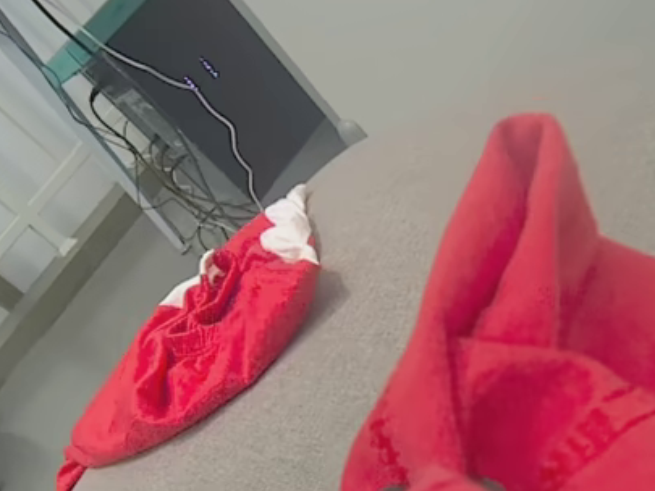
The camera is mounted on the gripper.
(1) camera to point column 321, row 58 distance pls
a. 106 centimetres
b. 73 centimetres
c. 153 centimetres
Solution: a
(2) What's the length of the vector from point column 46, row 168 to point column 322, row 315?
a. 219 centimetres
b. 439 centimetres
Solution: a
(3) Kindly provide the distance between point column 301, row 12 and point column 321, row 58.
a. 6 centimetres
b. 3 centimetres
c. 12 centimetres
d. 24 centimetres
Solution: a
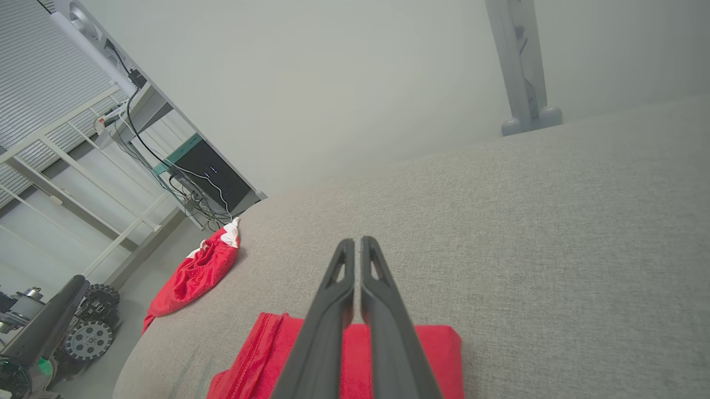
(4) camera to point column 49, row 261 distance pls
a. 171 centimetres
b. 245 centimetres
c. 119 centimetres
d. 83 centimetres
Solution: a
(5) What's the length of the vector from point column 96, row 311 to point column 49, row 261?
a. 73 centimetres
b. 132 centimetres
c. 237 centimetres
Solution: a
(6) Kindly provide the distance between point column 192, row 379 and point column 552, row 269.
a. 172 centimetres
b. 83 centimetres
c. 40 centimetres
d. 19 centimetres
Solution: c
